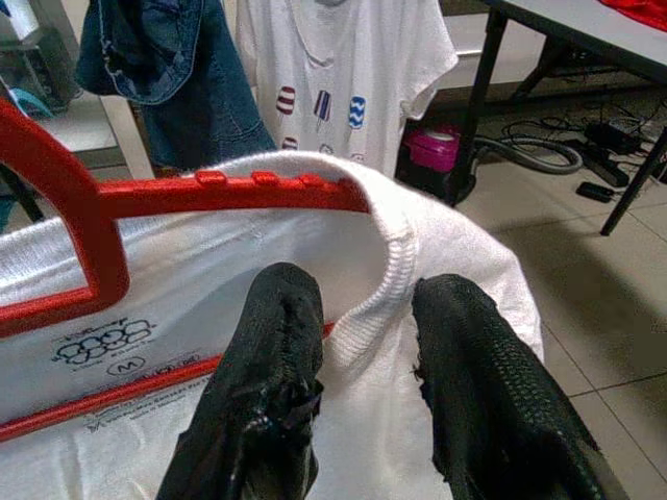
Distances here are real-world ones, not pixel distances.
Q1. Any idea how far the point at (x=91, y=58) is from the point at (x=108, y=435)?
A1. 73cm

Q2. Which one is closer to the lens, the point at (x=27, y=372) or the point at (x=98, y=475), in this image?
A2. the point at (x=27, y=372)

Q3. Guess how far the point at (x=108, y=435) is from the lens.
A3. 14cm

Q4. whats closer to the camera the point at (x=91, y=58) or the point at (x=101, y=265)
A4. the point at (x=101, y=265)

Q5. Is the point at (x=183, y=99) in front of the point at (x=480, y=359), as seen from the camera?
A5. no

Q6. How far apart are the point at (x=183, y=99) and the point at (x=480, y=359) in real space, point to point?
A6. 65cm

